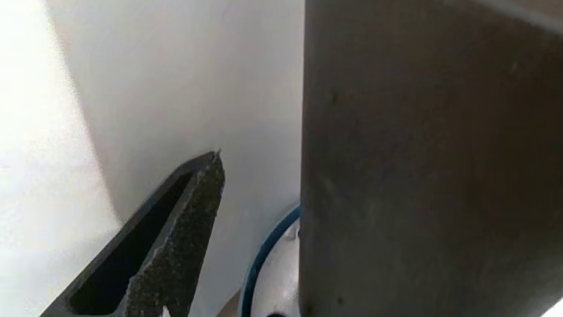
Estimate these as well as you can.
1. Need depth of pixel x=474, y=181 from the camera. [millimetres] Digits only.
62
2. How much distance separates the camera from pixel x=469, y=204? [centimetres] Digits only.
6.5
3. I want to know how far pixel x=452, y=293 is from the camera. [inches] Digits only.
3.3
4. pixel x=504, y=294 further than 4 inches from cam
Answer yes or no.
No
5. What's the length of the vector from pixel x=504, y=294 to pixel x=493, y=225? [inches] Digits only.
0.9
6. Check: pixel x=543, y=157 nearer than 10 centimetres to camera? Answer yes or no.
Yes
